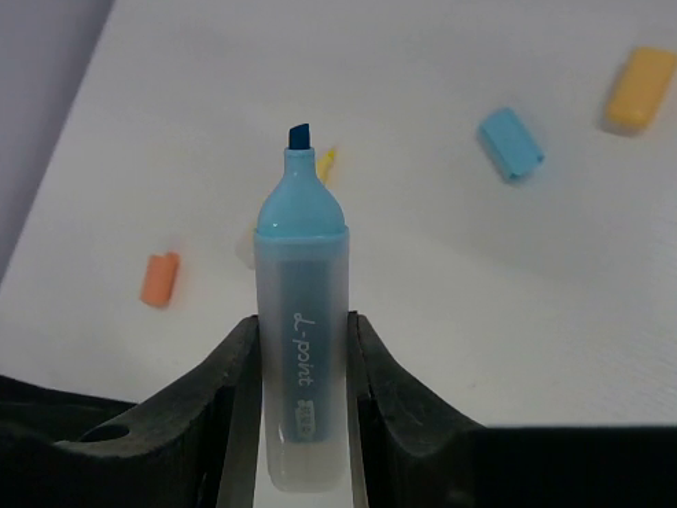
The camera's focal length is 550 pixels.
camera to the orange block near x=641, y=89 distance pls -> I'd estimate 289 mm.
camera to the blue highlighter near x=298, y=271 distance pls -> I'd estimate 134 mm.
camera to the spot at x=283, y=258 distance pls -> I'd estimate 133 mm.
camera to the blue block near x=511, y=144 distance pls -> I'd estimate 316 mm.
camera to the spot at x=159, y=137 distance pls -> I'd estimate 476 mm.
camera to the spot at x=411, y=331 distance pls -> I'd estimate 339 mm.
